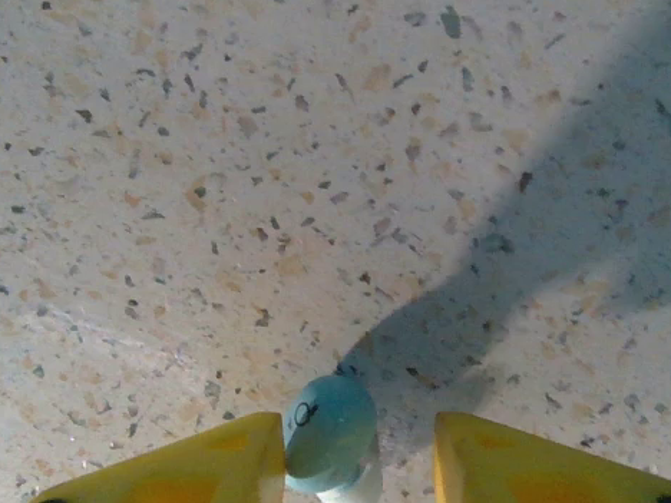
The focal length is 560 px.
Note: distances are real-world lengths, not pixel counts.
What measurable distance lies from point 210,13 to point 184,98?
14mm

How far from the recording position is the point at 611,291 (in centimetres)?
10.1

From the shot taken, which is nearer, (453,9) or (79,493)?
(79,493)

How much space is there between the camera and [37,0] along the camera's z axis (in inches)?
3.59

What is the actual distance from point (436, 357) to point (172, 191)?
5.7 centimetres

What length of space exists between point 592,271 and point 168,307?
0.255 feet

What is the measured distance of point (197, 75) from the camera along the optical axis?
0.094m

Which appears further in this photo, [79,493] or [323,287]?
[323,287]

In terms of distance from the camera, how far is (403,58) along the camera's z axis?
0.301 feet

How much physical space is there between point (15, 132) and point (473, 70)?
0.079 meters

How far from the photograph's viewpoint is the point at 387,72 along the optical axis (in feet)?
0.303

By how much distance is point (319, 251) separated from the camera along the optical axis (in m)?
0.101

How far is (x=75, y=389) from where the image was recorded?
0.109 meters

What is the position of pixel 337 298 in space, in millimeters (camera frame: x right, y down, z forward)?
(0, 9, 103)

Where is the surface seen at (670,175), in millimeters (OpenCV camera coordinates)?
(58, -13, 95)

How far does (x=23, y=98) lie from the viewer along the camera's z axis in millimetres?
95

